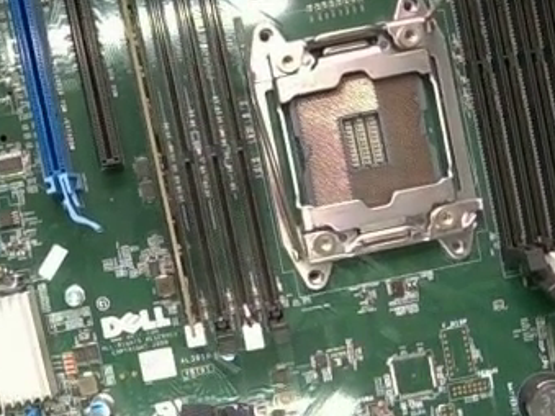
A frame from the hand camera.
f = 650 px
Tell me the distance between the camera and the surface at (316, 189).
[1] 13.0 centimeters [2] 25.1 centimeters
[2] 25.1 centimeters
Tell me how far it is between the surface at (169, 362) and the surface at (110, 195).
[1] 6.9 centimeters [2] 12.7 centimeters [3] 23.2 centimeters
[1] 6.9 centimeters
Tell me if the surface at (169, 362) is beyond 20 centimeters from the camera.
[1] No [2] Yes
[2] Yes
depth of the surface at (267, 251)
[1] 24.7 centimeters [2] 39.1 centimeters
[1] 24.7 centimeters
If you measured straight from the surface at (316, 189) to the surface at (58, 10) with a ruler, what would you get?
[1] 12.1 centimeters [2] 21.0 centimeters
[1] 12.1 centimeters
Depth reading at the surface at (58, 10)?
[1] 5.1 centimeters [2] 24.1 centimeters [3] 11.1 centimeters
[2] 24.1 centimeters
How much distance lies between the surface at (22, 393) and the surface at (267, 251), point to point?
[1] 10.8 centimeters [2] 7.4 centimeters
[1] 10.8 centimeters
